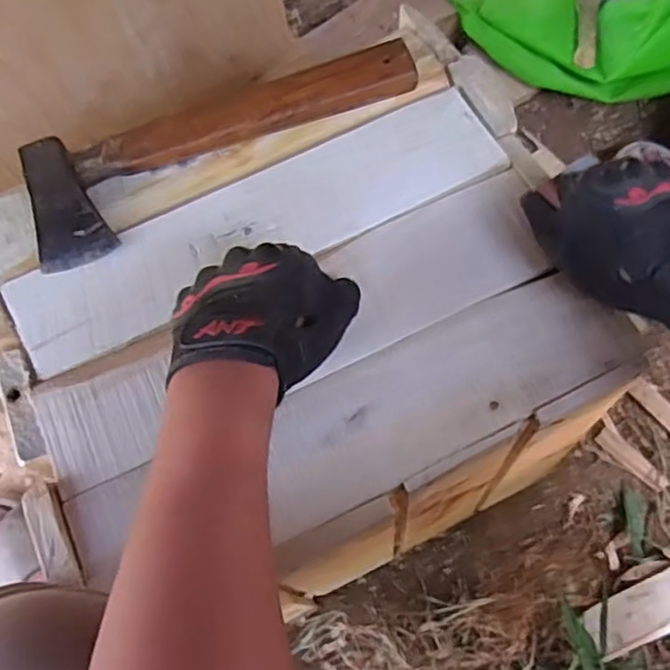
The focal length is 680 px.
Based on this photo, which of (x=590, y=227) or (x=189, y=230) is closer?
(x=590, y=227)

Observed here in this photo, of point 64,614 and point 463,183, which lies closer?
point 64,614

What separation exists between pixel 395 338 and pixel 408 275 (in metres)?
0.051

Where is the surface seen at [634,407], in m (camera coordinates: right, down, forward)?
(0.378, 0.092, 0.841)

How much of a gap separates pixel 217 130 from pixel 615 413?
0.600 meters

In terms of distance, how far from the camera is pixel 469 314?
0.485 meters

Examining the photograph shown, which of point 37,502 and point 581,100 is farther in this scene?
point 581,100

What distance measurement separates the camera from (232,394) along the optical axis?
0.339m

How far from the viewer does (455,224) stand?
51.0cm

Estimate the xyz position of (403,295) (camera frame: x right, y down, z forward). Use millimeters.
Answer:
(50, -29, 494)

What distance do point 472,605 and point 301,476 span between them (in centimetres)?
35.7

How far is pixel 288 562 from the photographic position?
0.440 metres

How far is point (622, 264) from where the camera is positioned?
0.430 m

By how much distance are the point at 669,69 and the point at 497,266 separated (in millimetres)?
616

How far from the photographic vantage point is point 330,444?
1.509ft

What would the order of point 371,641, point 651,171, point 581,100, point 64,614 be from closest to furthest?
point 64,614 → point 651,171 → point 371,641 → point 581,100

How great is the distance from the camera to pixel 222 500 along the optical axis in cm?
31.5

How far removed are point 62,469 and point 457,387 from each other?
0.271 m

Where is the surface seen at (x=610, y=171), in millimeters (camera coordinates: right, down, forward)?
(185, -110, 447)

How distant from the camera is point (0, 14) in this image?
0.622m

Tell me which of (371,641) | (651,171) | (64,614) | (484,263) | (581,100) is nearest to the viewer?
(64,614)

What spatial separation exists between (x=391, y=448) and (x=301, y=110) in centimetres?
27.9

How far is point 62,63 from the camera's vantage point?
70.5cm
